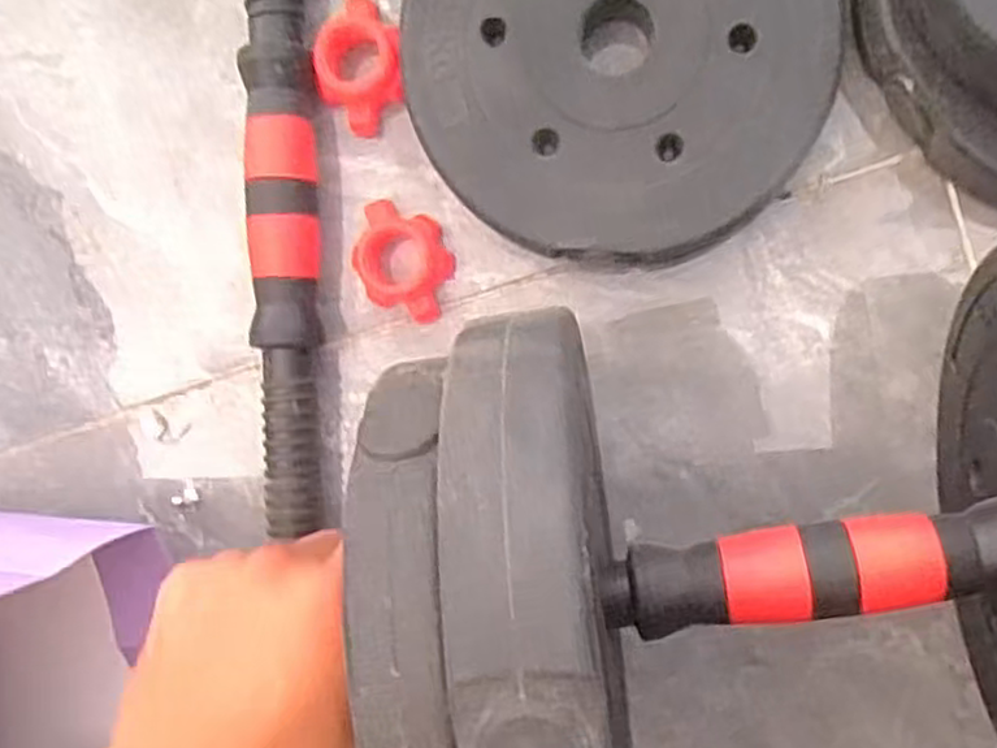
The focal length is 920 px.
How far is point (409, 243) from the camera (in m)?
0.393
